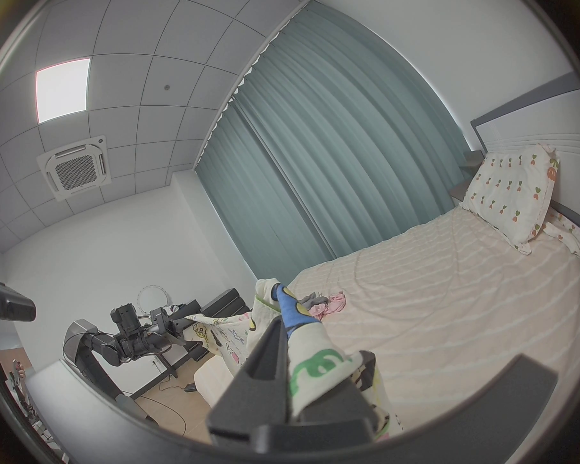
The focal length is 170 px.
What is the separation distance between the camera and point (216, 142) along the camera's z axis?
2.307 meters

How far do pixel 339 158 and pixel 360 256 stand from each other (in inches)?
36.13

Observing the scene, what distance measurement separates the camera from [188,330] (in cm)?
30.8

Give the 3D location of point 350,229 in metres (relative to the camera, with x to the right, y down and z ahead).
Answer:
(0.625, -0.022, 1.666)

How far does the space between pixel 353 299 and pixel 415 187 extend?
1.116 meters

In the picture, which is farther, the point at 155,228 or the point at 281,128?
the point at 155,228

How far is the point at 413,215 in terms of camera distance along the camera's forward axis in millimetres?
1270

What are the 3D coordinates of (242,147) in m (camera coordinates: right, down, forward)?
(-0.643, -1.151, 2.055)

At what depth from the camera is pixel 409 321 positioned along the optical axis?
45.1cm

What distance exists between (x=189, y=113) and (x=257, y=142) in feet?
3.540

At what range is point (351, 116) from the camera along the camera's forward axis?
125.4 cm

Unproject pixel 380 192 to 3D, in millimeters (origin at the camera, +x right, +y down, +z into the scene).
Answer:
(827, -357, 1372)

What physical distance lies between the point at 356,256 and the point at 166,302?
2.749 meters

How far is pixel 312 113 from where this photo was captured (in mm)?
1424

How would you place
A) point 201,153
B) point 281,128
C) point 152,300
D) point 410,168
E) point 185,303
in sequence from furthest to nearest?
point 201,153 → point 185,303 → point 152,300 → point 281,128 → point 410,168

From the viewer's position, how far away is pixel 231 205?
8.546 feet

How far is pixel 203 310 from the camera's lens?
213.0 centimetres

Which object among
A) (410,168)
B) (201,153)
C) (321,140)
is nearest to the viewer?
(410,168)

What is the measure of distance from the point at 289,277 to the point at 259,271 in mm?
649

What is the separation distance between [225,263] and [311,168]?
2057 mm

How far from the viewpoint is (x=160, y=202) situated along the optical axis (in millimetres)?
2597

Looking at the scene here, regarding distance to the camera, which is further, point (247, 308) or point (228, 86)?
point (247, 308)

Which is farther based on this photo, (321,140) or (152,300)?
(152,300)
